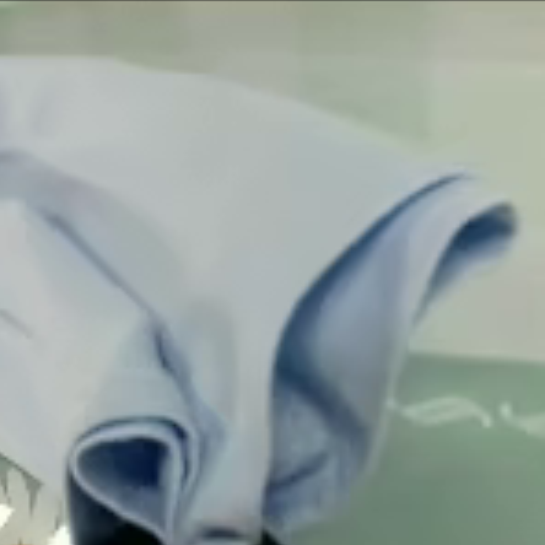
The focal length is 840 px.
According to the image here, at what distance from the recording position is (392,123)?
0.257 meters

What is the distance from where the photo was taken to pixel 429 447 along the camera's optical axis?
274mm

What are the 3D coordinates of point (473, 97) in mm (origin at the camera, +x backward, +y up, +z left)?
(-245, 47, -54)

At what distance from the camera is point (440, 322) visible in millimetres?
264

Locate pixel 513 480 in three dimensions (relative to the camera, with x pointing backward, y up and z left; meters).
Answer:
(-0.262, -0.064, -0.073)

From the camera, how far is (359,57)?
0.258m

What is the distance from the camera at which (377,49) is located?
10.03 inches

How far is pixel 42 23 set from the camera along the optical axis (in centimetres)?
31.2

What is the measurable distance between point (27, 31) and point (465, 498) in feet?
0.745

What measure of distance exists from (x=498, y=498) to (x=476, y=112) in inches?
4.59

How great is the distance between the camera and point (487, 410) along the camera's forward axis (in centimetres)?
26.1

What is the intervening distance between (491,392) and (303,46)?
11.9 cm

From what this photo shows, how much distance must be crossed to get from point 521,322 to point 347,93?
0.084 m

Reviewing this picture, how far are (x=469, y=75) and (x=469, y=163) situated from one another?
24mm

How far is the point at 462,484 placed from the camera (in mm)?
271

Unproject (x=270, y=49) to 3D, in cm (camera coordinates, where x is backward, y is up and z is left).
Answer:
(-27.1, 6.9, 0.1)

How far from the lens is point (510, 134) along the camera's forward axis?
24.1cm
